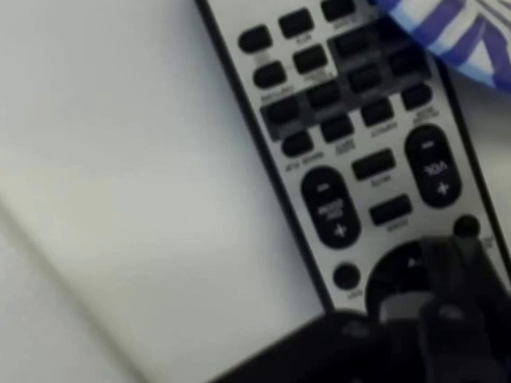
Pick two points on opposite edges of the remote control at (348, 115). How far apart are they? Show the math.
Actual size ≈ 5.1 cm
Edges: (260, 153), (446, 74)
Apparent size = √((446 - 260)² + (153 - 74)²) = 202 px
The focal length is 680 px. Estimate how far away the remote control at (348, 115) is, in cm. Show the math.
Distance from the camera = focal length × actual size / apparent size = 680 × 5.1 / 202 = 17.2 cm
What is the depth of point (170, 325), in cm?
18.8
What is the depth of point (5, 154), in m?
0.17
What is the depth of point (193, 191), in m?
0.18
